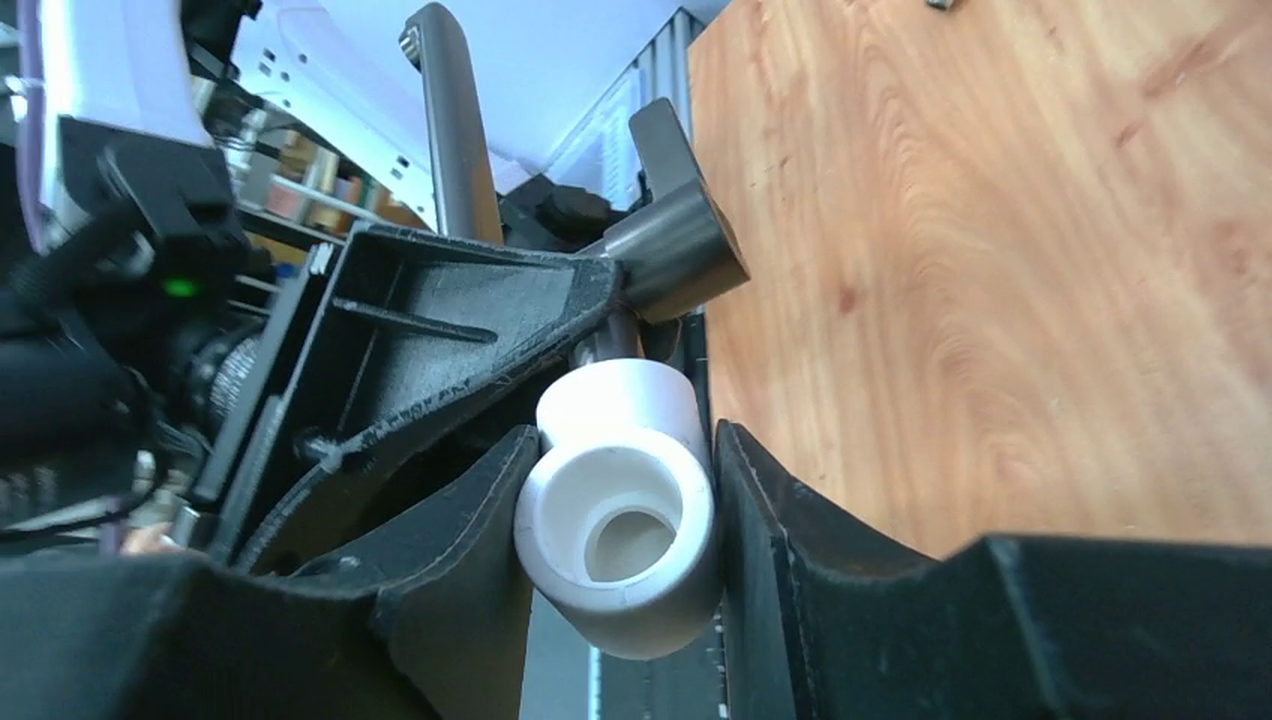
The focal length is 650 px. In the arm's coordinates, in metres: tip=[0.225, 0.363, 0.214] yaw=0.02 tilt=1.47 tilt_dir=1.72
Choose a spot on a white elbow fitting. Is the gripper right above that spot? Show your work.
White elbow fitting: at (615, 503)
Where the gripper would land: (1003, 561)
Error right in the picture ≈ 0.016 m, ignoring height (the point only appears left of the landing spot because of the viewpoint)
Error up in the picture ≈ -0.022 m, ignoring height (the point only appears above the landing spot because of the viewpoint)
Picture right, in the arm's axes = (cos(yaw), sin(yaw)) = (cos(0.02), sin(0.02)) = (1.000, 0.020)
Picture up, in the arm's axes = (-sin(yaw), cos(yaw)) = (-0.020, 1.000)
Move = error right × picture right + error up × picture up = 0.016 × (1.000, 0.020) + (-0.022) × (-0.020, 1.000) = (0.016, -0.022) m
Target = tip + move = (0.225, 0.363) + (0.016, -0.022) = (0.241, 0.341) m
Distance to move = √(0.016² + (-0.022)²) = 0.027 m
Lined up (within 0.02 m)? 0.027 ≥ 0.02, so no
